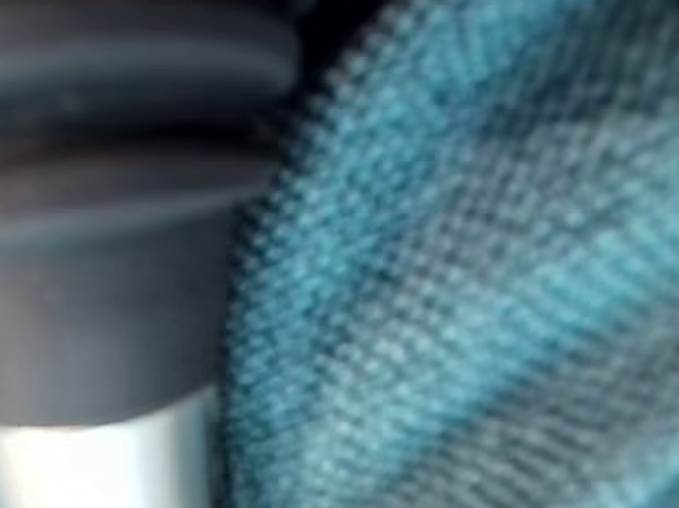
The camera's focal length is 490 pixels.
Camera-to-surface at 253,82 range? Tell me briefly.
It's about 7.0cm away.

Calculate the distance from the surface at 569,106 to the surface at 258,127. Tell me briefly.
Around 4.7cm.

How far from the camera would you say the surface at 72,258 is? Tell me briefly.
About 6.0cm.

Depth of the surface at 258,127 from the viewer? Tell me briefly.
I'd estimate 7.6cm.

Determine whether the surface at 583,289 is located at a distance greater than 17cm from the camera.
No

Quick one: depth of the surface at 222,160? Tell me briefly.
That's 6.7cm.

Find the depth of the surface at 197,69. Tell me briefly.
6.3cm from the camera.

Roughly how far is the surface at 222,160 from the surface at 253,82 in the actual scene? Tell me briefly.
It comes to 1.2cm.

